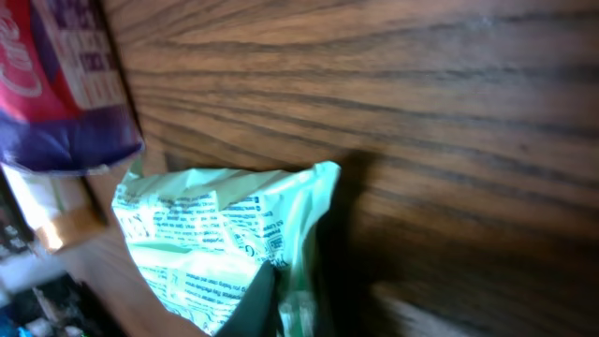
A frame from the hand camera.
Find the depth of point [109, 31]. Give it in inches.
5.8in

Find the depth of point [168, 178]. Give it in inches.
5.1in

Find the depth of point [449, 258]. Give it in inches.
2.9in

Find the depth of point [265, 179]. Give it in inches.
3.8in

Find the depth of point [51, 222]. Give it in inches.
10.0in

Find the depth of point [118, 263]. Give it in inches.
12.0in

